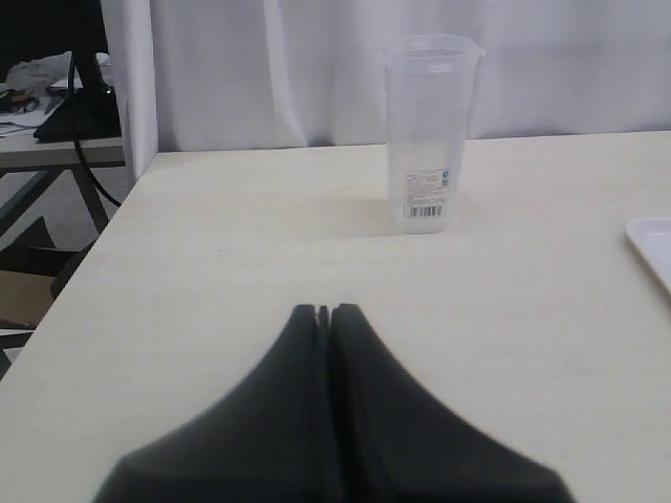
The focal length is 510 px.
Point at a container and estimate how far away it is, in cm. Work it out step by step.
Position in the image: (429, 130)
Opposite edges: (404, 231), (437, 34)
Size in pixels = √((437 − 404)² + (231 − 34)²) = 200 px
True size ≈ 18.5 cm
Distance from the camera = focal length × true size / size in pixels = 510 × 18.5 / 200 = 47.2 cm
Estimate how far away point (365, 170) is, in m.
0.623
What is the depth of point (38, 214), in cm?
173.6
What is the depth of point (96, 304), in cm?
43.4
